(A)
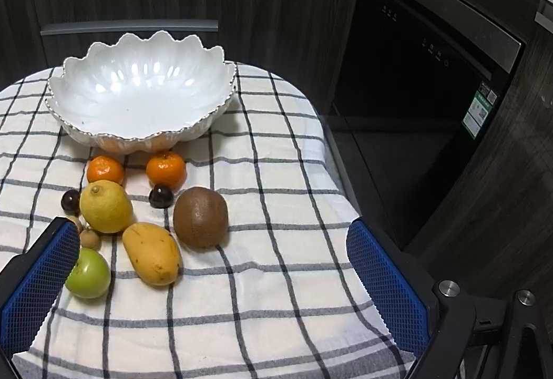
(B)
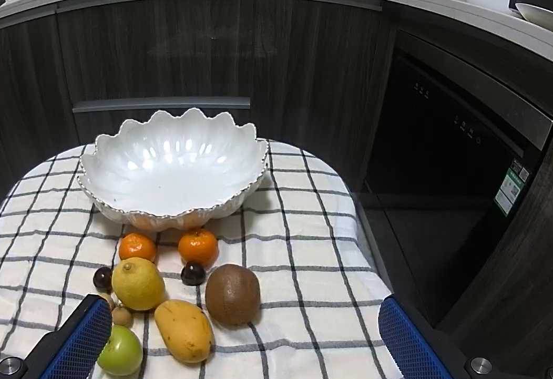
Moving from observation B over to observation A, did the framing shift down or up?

down

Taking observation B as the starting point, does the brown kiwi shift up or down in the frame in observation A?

up

